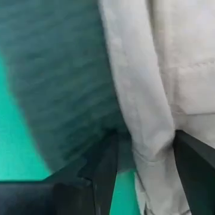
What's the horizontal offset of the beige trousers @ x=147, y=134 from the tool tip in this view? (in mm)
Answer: It comes to 1 mm left.
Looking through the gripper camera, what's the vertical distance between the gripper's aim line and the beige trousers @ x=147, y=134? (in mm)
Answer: Target offset 7 mm up.
